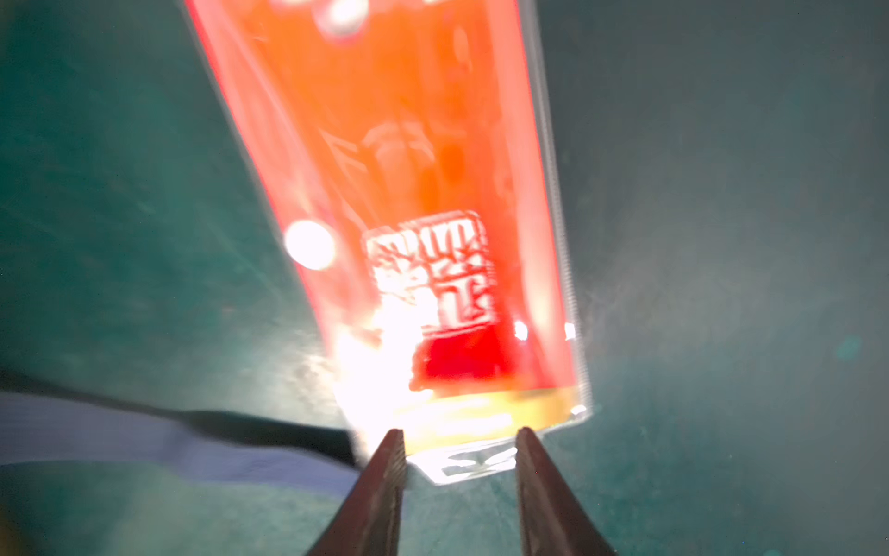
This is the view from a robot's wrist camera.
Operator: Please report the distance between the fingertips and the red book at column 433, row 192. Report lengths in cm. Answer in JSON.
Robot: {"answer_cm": 7.3}
